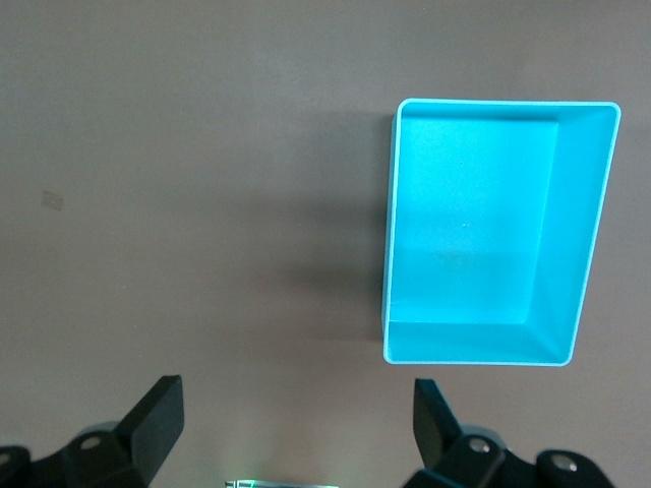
Work out how far the box at pixel (571, 223) is from the camera's viewpoint. Measure in mm. Answer in JSON.
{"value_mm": 488}

Estimate how far from the lens point (536, 236) is. Measure in mm. Answer in JSON.
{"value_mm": 557}

How far away from the viewer does point (604, 444) sit? Measure in mm. Answer in JSON.
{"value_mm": 645}

Tell me which of point (535, 403) and point (440, 445) sits nearer to the lens. Answer in JSON.
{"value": "point (440, 445)"}

Give me the range from the camera to point (525, 251). Measure in mm. Answer in JSON.
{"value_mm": 562}

